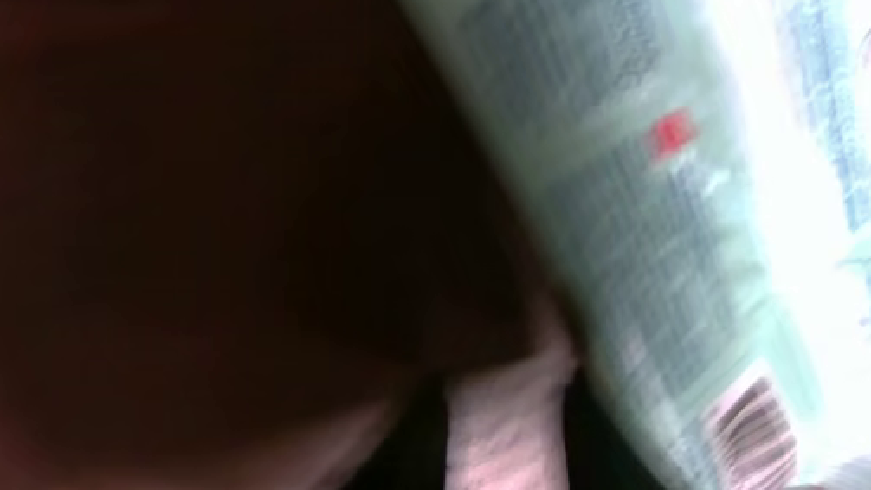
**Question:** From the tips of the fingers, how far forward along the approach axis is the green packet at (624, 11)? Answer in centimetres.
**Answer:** That'd be 0.7 centimetres.

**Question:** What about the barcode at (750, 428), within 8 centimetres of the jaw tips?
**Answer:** yep

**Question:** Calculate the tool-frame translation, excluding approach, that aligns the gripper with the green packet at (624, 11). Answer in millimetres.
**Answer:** Go 18 millimetres to the right and 61 millimetres up.

